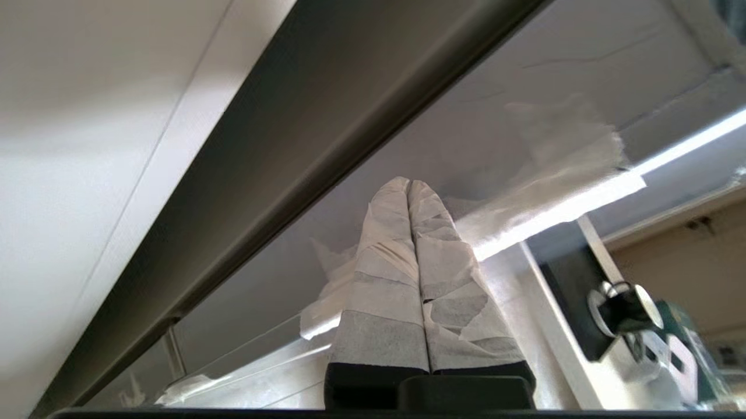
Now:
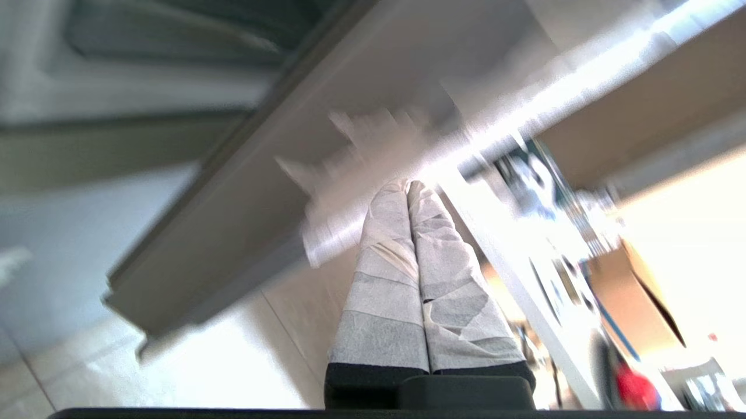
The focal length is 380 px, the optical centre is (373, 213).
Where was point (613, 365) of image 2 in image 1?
out of view
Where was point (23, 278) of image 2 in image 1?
[161, 393]
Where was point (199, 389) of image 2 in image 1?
out of view
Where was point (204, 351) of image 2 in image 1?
out of view
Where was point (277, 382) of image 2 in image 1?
out of view
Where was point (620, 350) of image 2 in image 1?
out of view
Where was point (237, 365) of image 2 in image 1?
out of view
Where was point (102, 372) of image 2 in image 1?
out of view
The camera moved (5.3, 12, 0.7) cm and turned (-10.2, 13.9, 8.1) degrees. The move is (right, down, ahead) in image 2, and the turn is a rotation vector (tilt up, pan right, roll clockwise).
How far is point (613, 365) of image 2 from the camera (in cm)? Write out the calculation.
In image 1: out of view, so can't triangulate
Depth by eye ≈ 92.2 cm
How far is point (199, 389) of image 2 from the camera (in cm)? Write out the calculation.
In image 1: out of view, so can't triangulate
Depth by eye ≈ 100.3 cm
